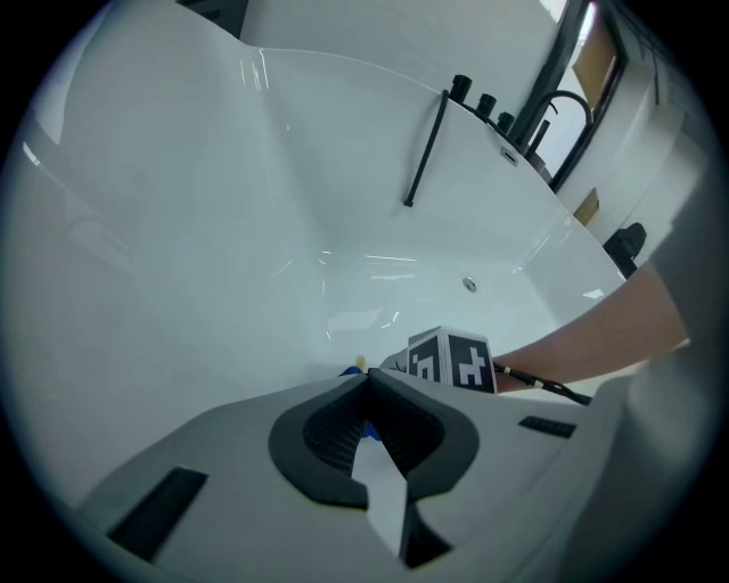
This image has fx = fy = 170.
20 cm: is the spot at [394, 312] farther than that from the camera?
yes
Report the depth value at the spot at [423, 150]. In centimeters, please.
28.7 cm
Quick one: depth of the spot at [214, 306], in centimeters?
18.2 cm
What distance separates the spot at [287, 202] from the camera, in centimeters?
28.6 cm
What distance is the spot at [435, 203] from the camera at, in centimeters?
38.2 cm
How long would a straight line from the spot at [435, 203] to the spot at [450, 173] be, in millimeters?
80 mm
